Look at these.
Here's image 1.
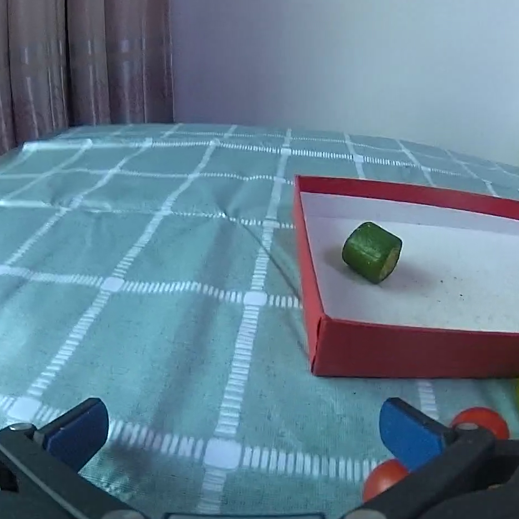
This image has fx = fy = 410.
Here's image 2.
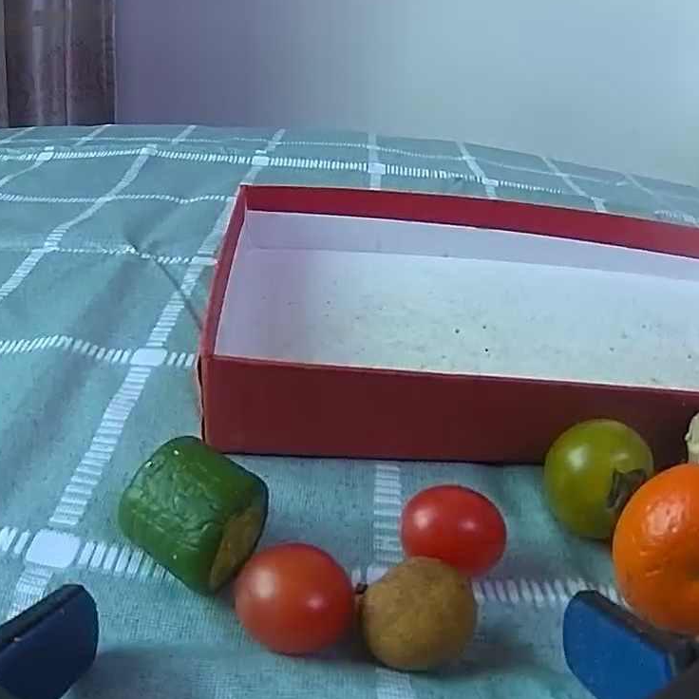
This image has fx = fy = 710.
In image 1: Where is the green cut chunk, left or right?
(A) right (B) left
A
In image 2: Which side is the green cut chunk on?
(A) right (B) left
B
